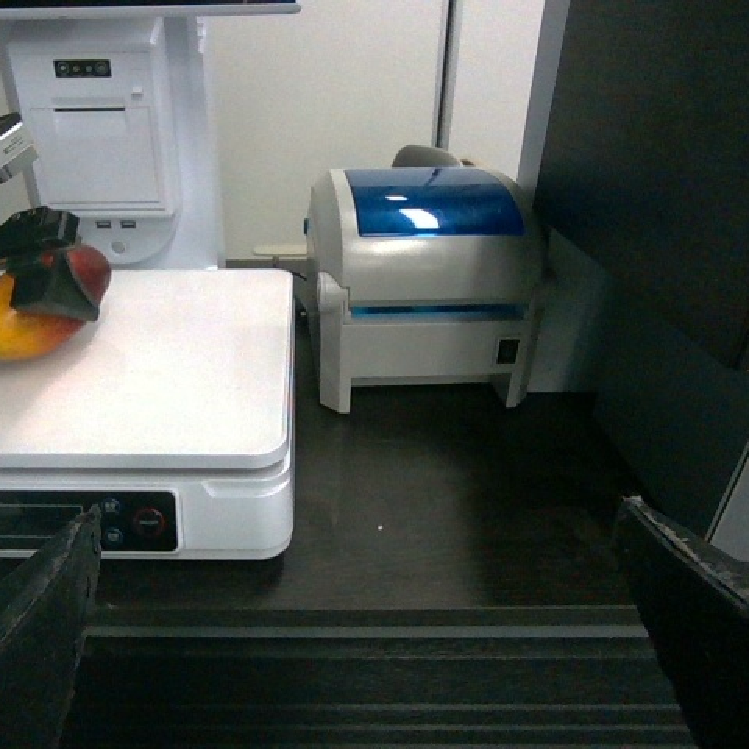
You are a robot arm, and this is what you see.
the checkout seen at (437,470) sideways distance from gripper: right: 93 millimeters
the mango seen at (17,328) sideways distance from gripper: left: 178 millimeters
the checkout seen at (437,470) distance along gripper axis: 296 millimeters
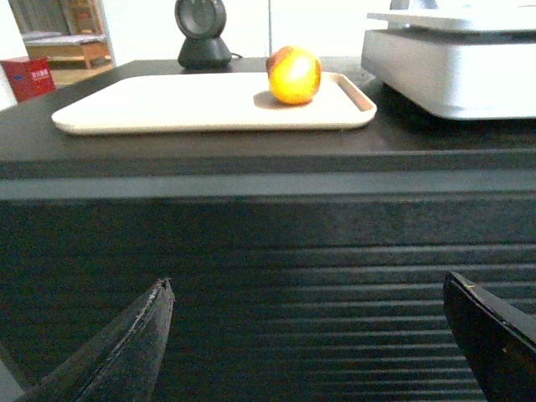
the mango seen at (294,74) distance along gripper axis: 293 millimeters
